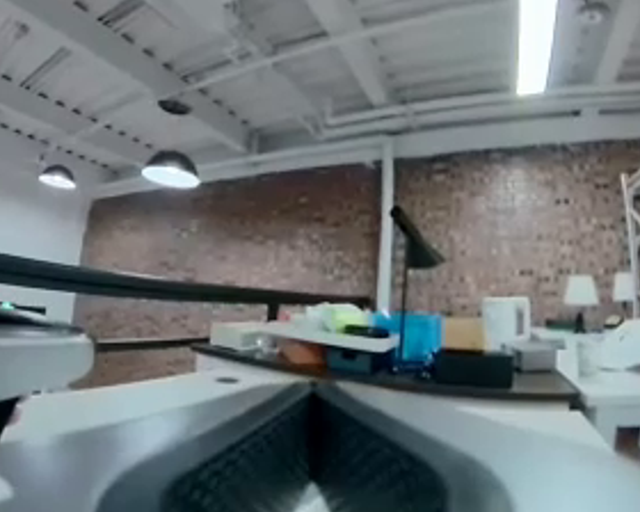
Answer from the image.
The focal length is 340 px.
- distant one of the spot at (298, 229), the spot at (609, 163): The spot at (298, 229)
- deeper of the spot at (60, 227) and the spot at (581, 376): The spot at (60, 227)
- the spot at (424, 58)–the spot at (472, 69) distance: 0.46 m
- distance from camera to the spot at (472, 69): 2.62 m
- farther item, the spot at (254, 184) vs the spot at (424, 58): The spot at (254, 184)
- measured distance the spot at (581, 376) to the spot at (254, 184): 3.77 m
